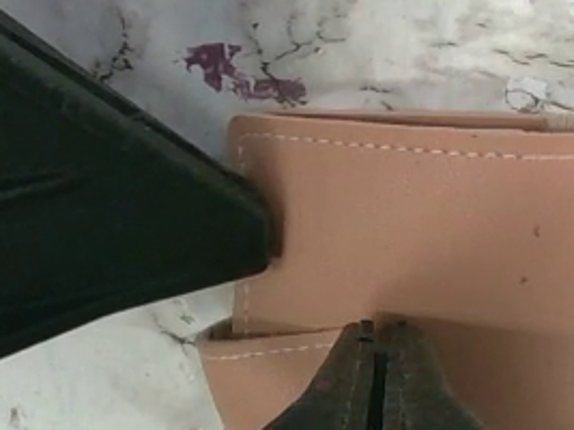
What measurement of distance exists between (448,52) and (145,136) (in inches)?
2.15

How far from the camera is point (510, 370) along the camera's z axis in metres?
0.14

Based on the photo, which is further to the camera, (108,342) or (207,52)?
(108,342)

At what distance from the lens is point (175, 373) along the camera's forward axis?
0.19m

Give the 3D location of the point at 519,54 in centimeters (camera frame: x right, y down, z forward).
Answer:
(4.0, -2.8, 14.3)

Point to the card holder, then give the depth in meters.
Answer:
(474,252), 0.137 meters

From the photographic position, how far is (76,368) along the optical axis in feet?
0.67

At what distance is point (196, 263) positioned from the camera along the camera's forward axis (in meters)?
0.15

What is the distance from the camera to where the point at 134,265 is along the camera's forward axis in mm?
142

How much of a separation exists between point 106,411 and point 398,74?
0.11 metres

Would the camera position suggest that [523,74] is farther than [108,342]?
No

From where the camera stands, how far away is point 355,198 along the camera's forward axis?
146 millimetres

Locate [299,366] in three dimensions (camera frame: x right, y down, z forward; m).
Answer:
(0.003, 0.028, 0.158)

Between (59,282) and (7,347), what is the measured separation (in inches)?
0.48

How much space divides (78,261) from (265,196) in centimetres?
3.5

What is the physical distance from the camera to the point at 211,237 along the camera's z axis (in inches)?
5.72

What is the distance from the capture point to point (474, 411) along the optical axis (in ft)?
0.47

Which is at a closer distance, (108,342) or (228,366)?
(228,366)
